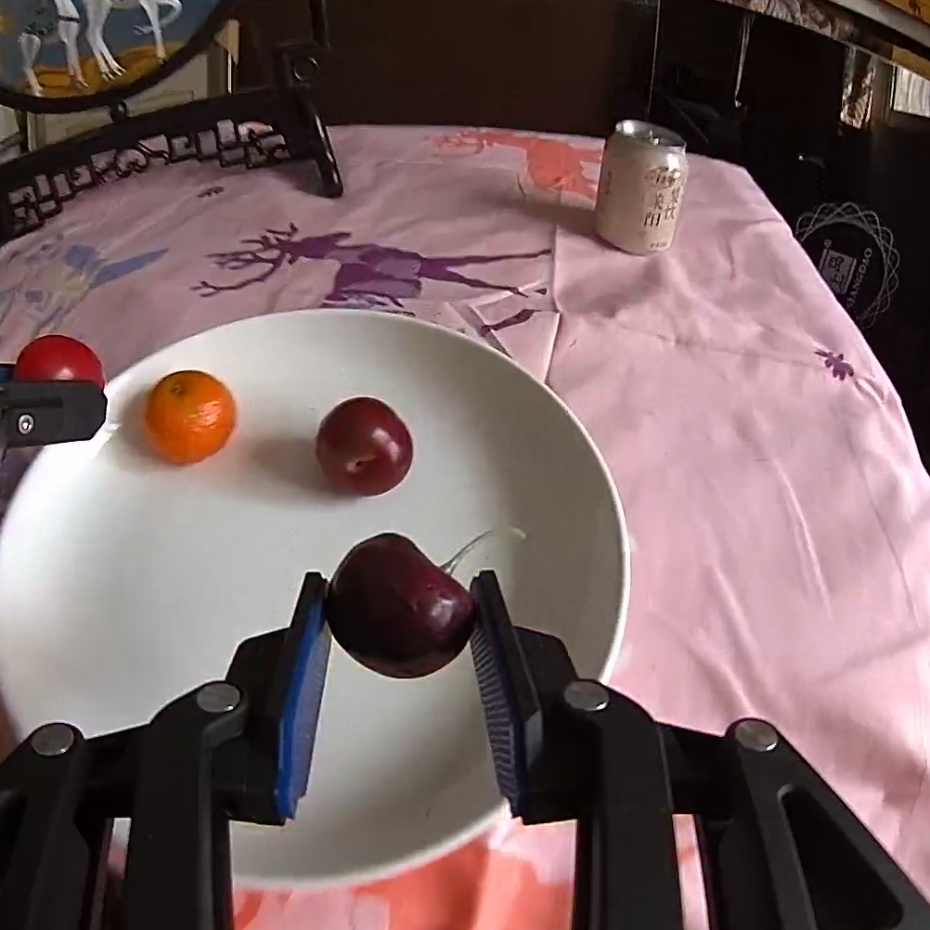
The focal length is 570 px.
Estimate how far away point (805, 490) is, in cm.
23.5
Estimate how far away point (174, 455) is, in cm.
24.6
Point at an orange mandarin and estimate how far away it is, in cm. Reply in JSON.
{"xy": [189, 415], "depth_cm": 24.1}
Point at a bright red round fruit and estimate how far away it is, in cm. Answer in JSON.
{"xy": [59, 358], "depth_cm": 15.3}
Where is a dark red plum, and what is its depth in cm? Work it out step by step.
Position in the image: (364, 445)
Edges: (341, 403), (386, 492)
Apparent size = √((386 - 341)² + (492 - 403)²) = 100 px
Actual size ≈ 4.0 cm
Distance from the camera = focal length × actual size / apparent size = 570 × 4.0 / 100 = 22.8 cm
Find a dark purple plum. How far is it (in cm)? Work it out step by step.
Position in the image: (401, 604)
Edges: (340, 563), (452, 661)
Apparent size = √((452 - 340)² + (661 - 563)²) = 149 px
Actual size ≈ 3.0 cm
Distance from the camera = focal length × actual size / apparent size = 570 × 3.0 / 149 = 11.5 cm
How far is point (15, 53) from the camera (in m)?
0.33
